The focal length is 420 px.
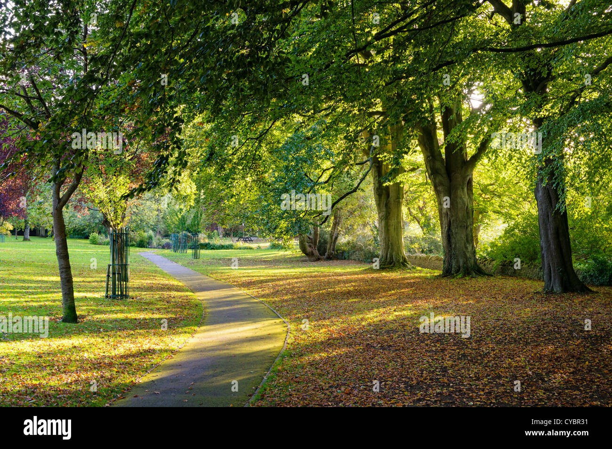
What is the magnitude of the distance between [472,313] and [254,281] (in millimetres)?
11975

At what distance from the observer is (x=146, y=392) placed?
237 inches

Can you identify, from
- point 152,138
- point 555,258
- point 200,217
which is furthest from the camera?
point 200,217

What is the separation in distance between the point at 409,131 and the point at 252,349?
238 inches

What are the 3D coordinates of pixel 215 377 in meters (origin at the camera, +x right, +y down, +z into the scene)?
(-1.43, 2.41, 6.64)

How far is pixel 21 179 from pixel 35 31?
45.4 ft

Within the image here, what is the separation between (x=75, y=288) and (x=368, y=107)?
12.6m

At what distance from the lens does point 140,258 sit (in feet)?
117

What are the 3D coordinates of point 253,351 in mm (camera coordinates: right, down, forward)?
(-1041, 2489, 8305)

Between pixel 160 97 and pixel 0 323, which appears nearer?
pixel 160 97

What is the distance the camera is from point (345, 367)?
720cm

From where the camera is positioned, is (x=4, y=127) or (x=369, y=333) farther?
(x=4, y=127)

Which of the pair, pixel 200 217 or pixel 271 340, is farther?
pixel 200 217

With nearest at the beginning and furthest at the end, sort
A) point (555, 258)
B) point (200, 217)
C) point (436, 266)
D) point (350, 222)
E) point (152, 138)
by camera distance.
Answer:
point (152, 138)
point (555, 258)
point (436, 266)
point (350, 222)
point (200, 217)

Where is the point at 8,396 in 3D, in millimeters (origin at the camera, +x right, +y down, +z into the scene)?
(-3867, 2241, 5496)

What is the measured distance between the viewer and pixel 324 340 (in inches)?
360

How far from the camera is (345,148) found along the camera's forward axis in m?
11.3

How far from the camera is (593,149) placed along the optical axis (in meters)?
8.52

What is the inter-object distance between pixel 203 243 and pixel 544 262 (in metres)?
45.3

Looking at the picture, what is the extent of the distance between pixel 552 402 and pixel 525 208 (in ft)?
62.7

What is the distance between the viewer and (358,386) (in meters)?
6.23

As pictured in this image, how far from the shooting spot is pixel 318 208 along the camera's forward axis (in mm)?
17391

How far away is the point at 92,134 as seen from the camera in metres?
6.25
